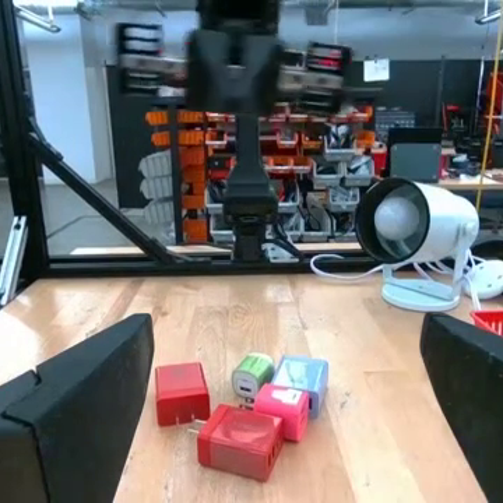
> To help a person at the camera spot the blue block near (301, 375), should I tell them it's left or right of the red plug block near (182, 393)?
right
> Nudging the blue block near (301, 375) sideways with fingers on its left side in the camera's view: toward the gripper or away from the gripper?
away from the gripper
